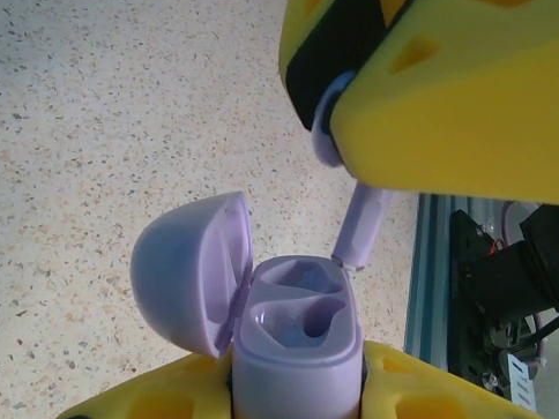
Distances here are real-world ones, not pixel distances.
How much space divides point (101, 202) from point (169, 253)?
189 mm

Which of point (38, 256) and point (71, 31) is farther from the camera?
point (71, 31)

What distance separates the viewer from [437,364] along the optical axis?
348 millimetres

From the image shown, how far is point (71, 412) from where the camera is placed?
0.211ft

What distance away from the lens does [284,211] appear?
325mm

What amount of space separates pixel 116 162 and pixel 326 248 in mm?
159

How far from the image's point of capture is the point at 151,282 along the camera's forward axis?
68 millimetres

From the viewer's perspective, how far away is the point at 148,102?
0.29 metres

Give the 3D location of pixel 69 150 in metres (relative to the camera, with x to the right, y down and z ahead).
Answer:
(-0.113, -0.032, 0.244)

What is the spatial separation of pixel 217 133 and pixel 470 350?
27.0 cm

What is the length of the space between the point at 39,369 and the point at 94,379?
0.074 feet

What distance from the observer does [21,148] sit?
0.747 feet

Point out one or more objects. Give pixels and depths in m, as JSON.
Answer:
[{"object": "lavender earbud", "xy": [360, 224], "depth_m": 0.079}, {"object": "lavender charging case", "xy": [297, 374], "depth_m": 0.060}]

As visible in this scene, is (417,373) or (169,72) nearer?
(417,373)

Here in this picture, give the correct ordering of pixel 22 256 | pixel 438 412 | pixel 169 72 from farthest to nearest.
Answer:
pixel 169 72 → pixel 22 256 → pixel 438 412

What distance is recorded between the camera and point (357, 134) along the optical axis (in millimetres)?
60

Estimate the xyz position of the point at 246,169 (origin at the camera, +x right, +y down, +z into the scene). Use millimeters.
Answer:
(-23, -29, 321)

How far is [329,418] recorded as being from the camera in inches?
2.47
